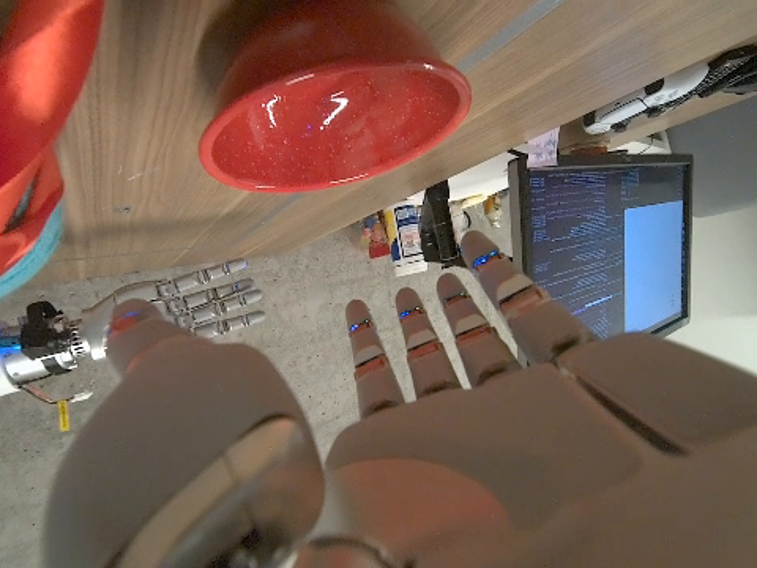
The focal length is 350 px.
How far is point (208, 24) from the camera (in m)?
0.178
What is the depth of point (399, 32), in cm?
15.5
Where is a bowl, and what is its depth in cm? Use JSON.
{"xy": [343, 97], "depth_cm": 24.8}
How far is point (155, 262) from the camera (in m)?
0.764
